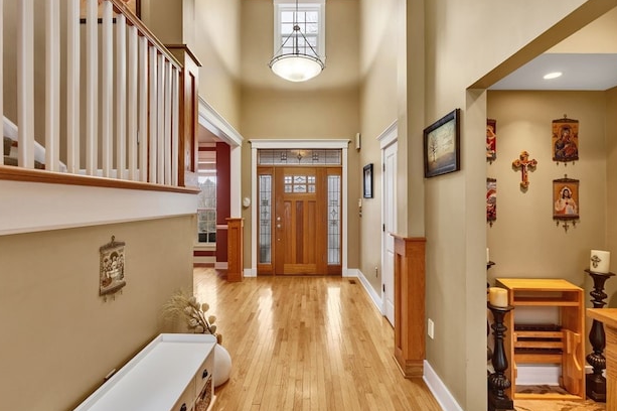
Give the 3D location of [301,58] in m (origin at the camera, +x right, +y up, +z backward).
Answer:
(-0.10, 2.08, -4.17)

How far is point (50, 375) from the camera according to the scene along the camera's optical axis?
1.10 meters

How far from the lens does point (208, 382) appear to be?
181 cm

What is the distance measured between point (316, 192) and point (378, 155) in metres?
1.85

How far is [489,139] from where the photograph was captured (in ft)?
8.47

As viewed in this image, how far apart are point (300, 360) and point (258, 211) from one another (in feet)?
11.4

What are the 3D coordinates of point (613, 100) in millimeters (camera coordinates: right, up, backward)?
(2604, 898, -2517)

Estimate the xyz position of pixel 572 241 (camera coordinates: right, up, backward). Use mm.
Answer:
(2295, -311, -2578)

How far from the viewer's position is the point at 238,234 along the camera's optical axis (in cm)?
535

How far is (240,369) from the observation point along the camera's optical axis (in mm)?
2517

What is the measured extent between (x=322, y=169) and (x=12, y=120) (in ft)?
14.6

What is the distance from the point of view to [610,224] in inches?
101

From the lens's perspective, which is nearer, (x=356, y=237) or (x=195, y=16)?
(x=195, y=16)

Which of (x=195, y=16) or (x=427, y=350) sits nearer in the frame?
(x=427, y=350)

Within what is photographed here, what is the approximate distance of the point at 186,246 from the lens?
233 cm

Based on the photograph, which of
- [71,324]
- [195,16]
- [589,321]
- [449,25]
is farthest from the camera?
[195,16]

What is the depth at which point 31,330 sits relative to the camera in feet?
3.35

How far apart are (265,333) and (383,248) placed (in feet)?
5.85

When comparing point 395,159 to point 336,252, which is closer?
point 395,159

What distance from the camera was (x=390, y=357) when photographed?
2715 mm

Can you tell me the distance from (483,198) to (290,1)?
5642 millimetres

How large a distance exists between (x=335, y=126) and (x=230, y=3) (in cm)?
271

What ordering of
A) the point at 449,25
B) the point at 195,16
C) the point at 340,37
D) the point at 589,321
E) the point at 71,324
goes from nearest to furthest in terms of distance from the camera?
the point at 71,324, the point at 449,25, the point at 589,321, the point at 195,16, the point at 340,37
